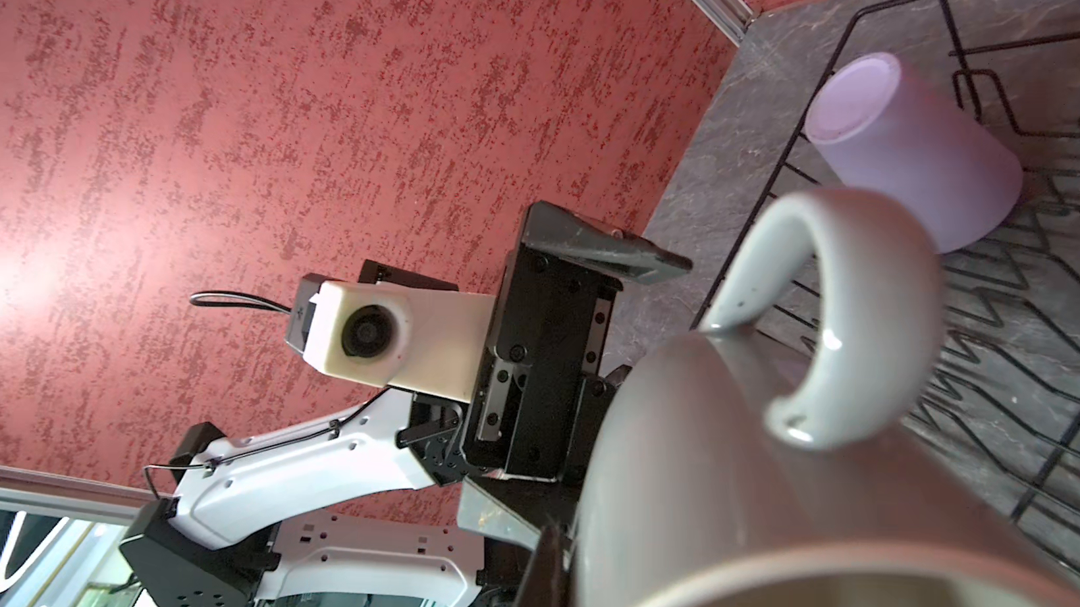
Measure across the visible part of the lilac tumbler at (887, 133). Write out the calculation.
Actual span ≈ 14.8 cm
Edge pixels: (826, 84), (998, 222)
Apparent span = sqrt((998 - 826)^2 + (222 - 84)^2) = 221 px
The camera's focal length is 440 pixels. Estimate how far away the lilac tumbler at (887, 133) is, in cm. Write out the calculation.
Distance from the camera = focal length * actual span / apparent span = 440 * 14.8 / 221 = 29.5 cm
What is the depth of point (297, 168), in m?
0.59
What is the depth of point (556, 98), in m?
0.68
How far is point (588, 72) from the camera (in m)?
0.68
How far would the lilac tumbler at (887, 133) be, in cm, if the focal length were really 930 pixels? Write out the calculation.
Distance from the camera = focal length * actual span / apparent span = 930 * 14.8 / 221 = 62.3 cm
